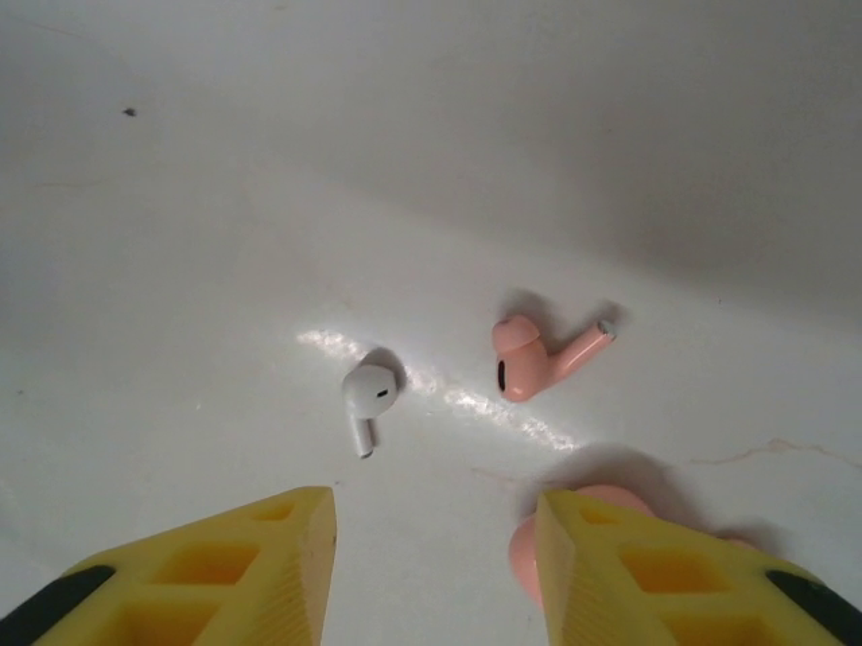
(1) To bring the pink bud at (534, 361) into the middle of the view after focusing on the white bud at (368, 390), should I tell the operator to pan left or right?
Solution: right
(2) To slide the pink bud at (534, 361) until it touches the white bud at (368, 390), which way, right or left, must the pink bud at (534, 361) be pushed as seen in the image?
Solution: left
